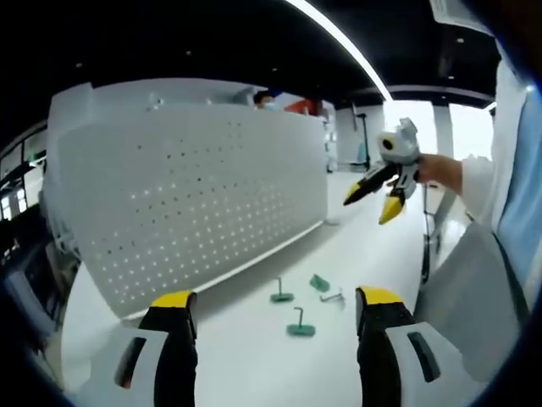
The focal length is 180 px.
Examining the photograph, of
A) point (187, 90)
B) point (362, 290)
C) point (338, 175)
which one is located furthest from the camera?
point (187, 90)

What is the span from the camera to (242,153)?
1.216ft

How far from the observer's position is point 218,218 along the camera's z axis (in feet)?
1.164

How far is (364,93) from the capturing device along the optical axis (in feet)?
12.541

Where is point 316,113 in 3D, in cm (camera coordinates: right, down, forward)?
(114.4, -251.7, 425.9)

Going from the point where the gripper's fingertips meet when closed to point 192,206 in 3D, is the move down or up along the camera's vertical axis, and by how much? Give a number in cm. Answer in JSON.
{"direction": "up", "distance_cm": 5.2}

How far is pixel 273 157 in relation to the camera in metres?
0.433

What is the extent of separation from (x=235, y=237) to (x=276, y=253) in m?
0.142

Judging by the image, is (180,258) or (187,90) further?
(187,90)

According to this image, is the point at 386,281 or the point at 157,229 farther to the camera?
the point at 386,281

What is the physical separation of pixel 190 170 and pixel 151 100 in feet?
8.788

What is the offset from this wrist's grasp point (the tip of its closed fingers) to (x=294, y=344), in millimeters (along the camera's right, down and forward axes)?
(34, 154, 86)

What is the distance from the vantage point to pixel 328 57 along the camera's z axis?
2.386 m

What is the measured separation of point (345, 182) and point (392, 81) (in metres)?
4.059

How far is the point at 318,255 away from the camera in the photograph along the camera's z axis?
0.446m

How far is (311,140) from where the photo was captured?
52.7 centimetres

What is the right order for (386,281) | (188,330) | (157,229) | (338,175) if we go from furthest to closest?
(338,175), (386,281), (157,229), (188,330)

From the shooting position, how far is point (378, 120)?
4175 millimetres

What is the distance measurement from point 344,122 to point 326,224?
498.1 centimetres

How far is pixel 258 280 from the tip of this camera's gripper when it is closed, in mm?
276

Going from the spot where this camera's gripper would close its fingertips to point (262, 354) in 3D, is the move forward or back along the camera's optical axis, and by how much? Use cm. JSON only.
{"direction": "forward", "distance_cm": 7.2}

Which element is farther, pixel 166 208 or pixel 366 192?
pixel 366 192

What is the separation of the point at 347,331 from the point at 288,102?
4328 millimetres

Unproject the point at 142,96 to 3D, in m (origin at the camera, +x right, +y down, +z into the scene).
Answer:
(-1.891, -1.606, 1.706)

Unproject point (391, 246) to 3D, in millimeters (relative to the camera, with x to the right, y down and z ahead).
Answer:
(333, 109, 420)

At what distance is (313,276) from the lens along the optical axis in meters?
0.353

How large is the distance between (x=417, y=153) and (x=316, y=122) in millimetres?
369
